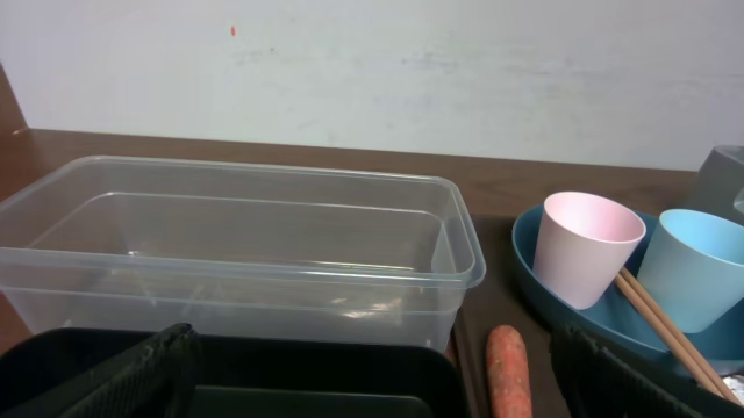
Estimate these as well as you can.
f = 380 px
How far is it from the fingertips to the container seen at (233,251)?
29.8 cm
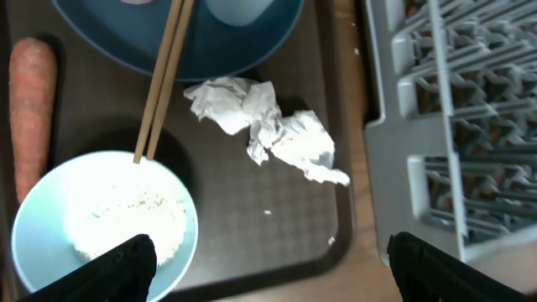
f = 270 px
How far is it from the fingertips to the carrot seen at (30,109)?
21.7 cm
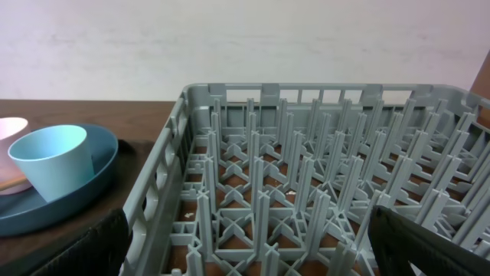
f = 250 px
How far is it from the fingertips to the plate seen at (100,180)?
27.4 cm
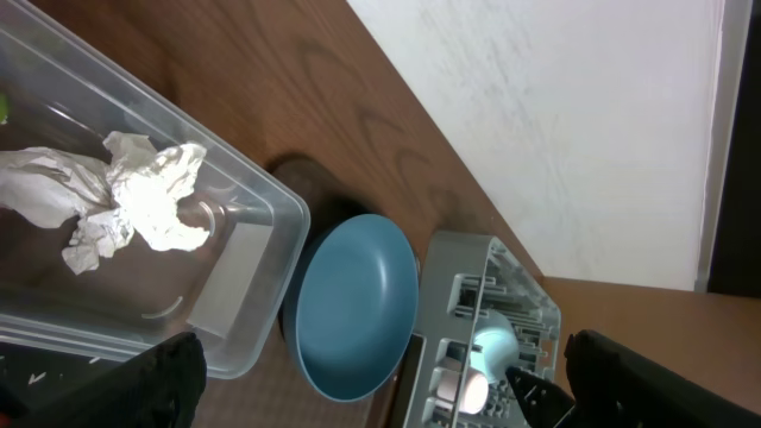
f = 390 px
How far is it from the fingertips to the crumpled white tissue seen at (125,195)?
20.0 cm
